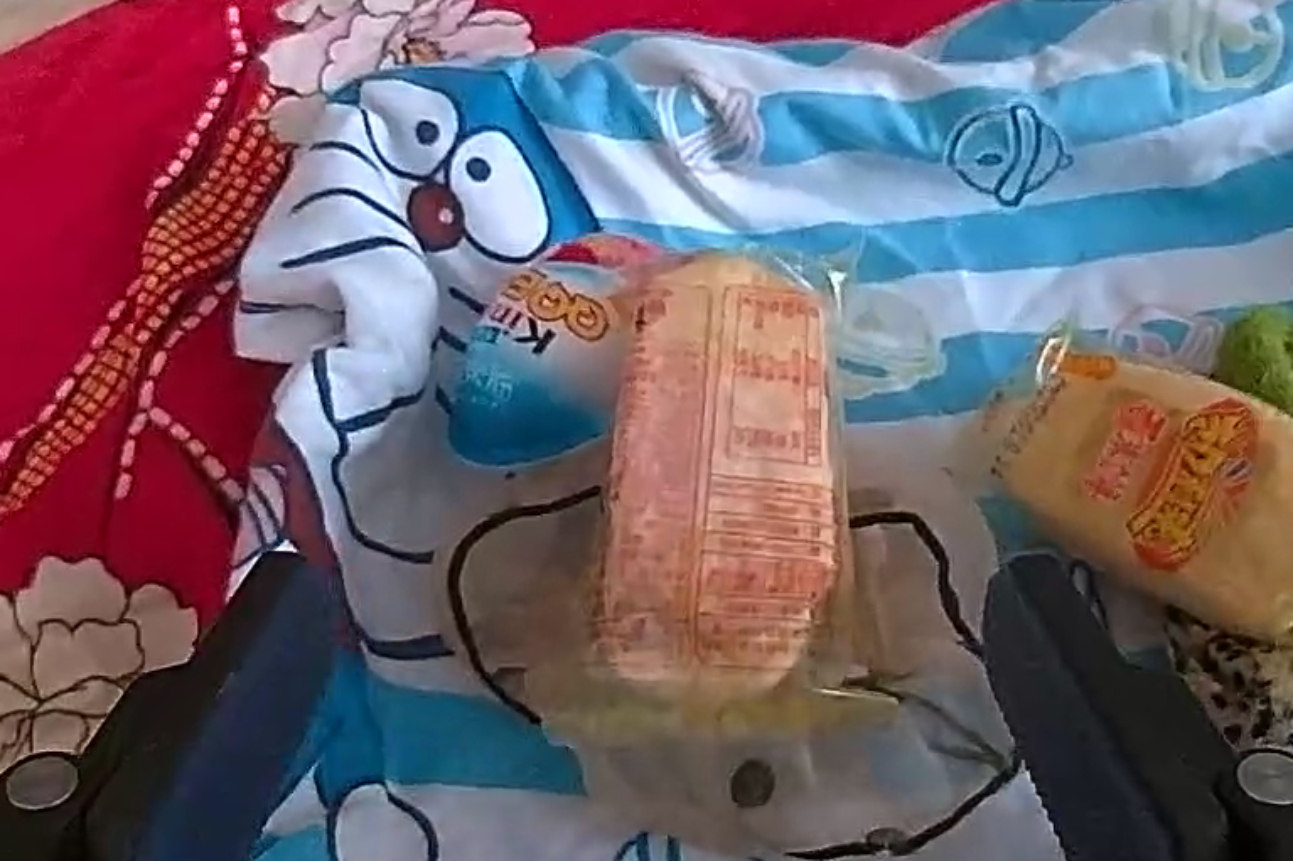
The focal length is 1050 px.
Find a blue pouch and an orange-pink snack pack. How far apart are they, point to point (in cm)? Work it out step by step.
Blue pouch: at (526, 385), depth ~ 21.4 cm
Orange-pink snack pack: at (724, 486), depth ~ 16.8 cm
Gap across the image ~ 4.0 cm
Depth gap = 21.4 - 16.8 = 4.6 cm
Distance = sqrt(gap across the image**2 + depth gap**2) = sqrt(4.0**2 + 4.6**2) = 6.1 cm
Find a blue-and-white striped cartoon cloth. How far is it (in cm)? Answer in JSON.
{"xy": [1108, 165], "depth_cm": 27.4}
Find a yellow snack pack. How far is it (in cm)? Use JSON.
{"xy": [1184, 494], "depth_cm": 17.9}
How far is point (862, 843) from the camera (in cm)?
16.6
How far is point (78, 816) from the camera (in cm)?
6.7
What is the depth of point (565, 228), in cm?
27.6
